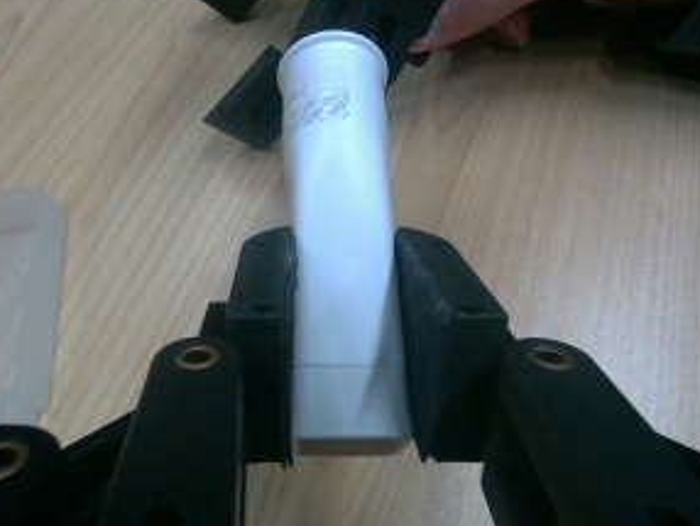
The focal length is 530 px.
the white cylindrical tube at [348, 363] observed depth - 0.090 meters.
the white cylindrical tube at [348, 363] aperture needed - 0.019 meters.
